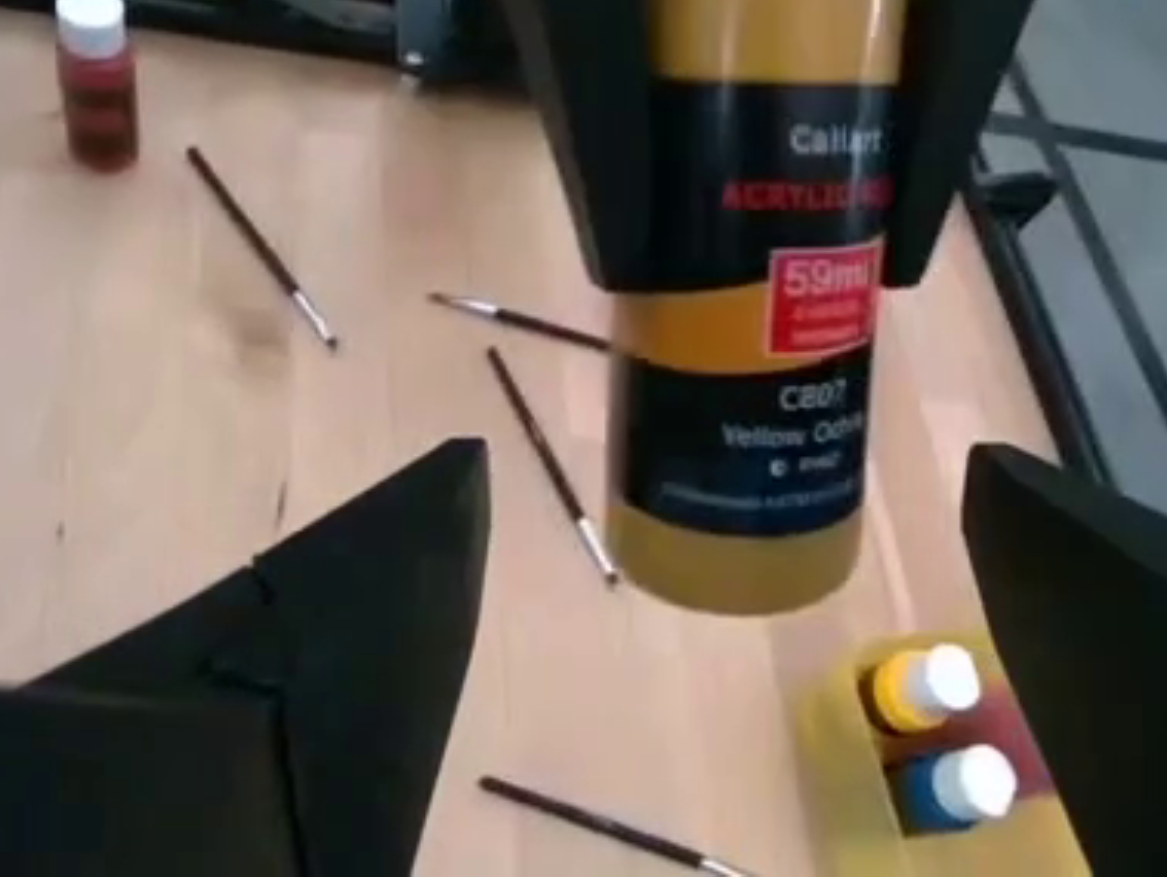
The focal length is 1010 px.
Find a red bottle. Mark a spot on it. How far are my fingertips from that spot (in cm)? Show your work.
Where the fingertips would meet: at (741, 484), depth ≈ 10.9 cm
Red bottle: at (94, 69), depth ≈ 45.8 cm
Forward = object depth - fingertip depth = 45.8 - 10.9 = 34.9 cm
Right of the fingertips ≈ -26.4 cm
Down from the fingertips ≈ -13.1 cm
Straight-line distance = √(forward² + right² + down²) = √(34.9² + (-26.4)² + (-13.1)²) = 45.7 cm
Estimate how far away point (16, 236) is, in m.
0.480
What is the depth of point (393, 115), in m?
0.602
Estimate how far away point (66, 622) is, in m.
0.405
